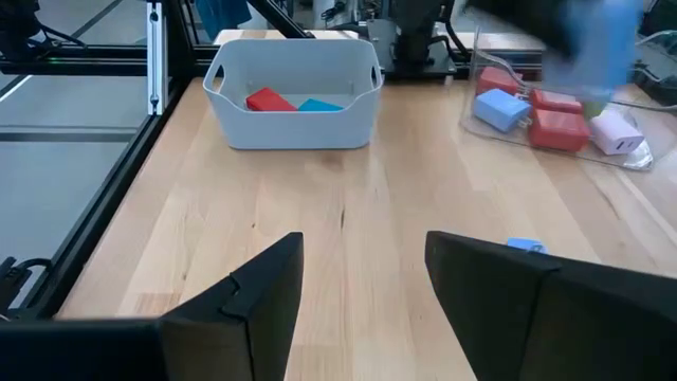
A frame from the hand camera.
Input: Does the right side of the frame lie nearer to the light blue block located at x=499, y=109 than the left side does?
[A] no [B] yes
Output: [B]
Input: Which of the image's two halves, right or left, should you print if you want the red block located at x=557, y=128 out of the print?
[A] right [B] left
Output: [B]
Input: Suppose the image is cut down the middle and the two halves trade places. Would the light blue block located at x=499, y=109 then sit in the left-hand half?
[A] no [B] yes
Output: [B]
